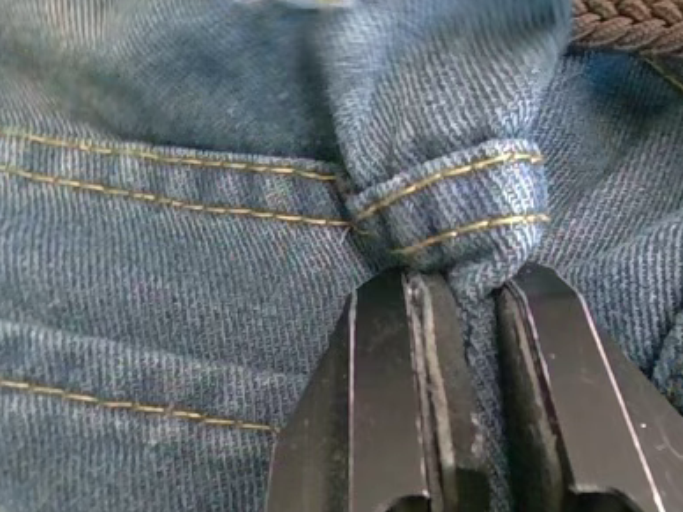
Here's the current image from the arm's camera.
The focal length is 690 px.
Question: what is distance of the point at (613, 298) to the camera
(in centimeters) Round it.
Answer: roughly 8cm

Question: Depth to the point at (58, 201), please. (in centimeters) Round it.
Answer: roughly 11cm

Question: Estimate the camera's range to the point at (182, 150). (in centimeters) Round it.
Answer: roughly 11cm

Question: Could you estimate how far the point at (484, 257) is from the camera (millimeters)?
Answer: roughly 83mm

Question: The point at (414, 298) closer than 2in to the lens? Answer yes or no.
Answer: no

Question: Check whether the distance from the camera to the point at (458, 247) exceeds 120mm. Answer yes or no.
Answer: no

